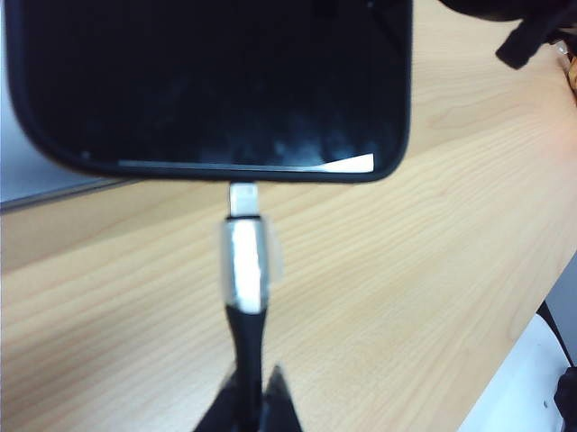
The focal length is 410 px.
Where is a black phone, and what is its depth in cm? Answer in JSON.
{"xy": [191, 89], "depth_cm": 7.0}
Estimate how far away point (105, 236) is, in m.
0.158
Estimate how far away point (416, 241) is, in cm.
28.7
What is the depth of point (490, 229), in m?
0.365
